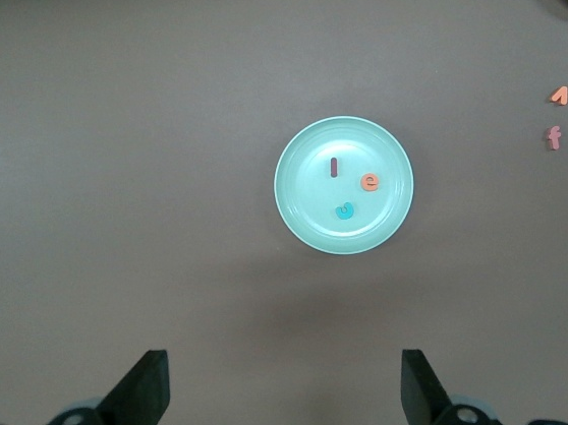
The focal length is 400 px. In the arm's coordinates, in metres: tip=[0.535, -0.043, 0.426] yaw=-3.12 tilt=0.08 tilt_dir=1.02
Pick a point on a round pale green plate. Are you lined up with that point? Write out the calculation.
Round pale green plate: at (309, 196)
Going straight down, the gripper lands at: (317, 206)
Offset right in the image ≈ -0.010 m
Offset up in the image ≈ 0.014 m
Image right, in the arm's axes = (cos(yaw), sin(yaw)) = (cos(-3.12), sin(-3.12)) = (-1.000, -0.022)
Image up, in the arm's axes = (-sin(yaw), cos(yaw)) = (0.022, -1.000)
Move = offset right × image right + offset up × image up = -0.010 × (-1.000, -0.022) + 0.014 × (0.022, -1.000) = (0.010, -0.014) m
Target = tip + move = (0.535, -0.043) + (0.010, -0.014) = (0.545, -0.057) m
Length of the move = √(0.010² + (-0.014)²) = 0.017 m
Lined up (within 0.02 m)? 0.017 < 0.02, so yes
